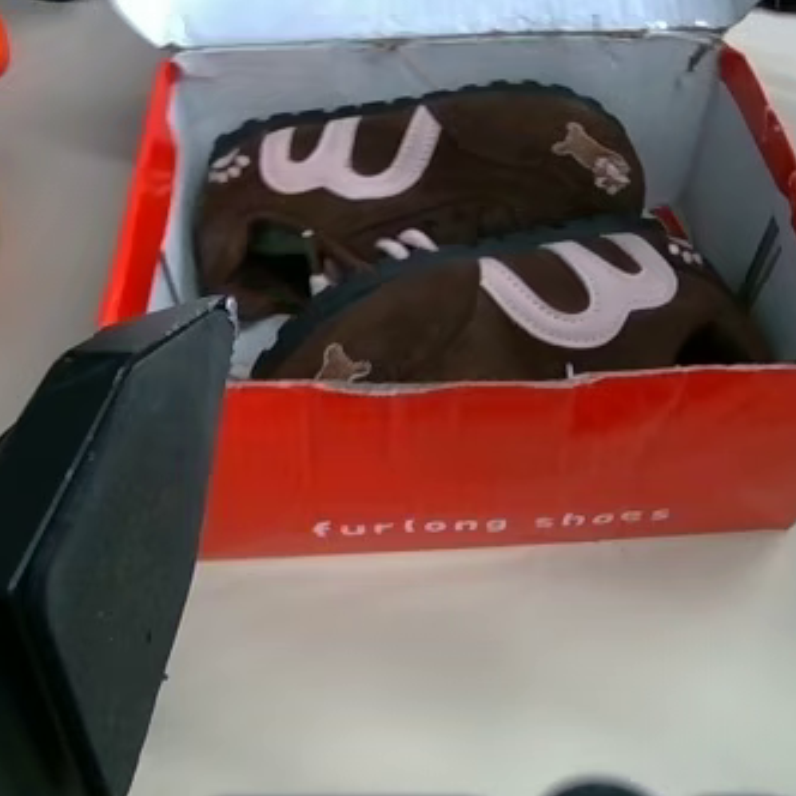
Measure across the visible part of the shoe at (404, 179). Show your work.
True size ≈ 15.1 cm
Edges: (195, 239), (614, 120)
Apparent size = √((614 − 195)² + (239 − 120)²) = 436 px
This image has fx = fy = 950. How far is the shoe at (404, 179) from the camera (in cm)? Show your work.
Depth = focal length × true size / apparent size = 950 × 15.1 / 436 = 32.9 cm
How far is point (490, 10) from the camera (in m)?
0.336
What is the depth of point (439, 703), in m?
0.260
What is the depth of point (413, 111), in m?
0.330
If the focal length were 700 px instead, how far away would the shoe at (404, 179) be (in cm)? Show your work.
Depth = focal length × true size / apparent size = 700 × 15.1 / 436 = 24.2 cm
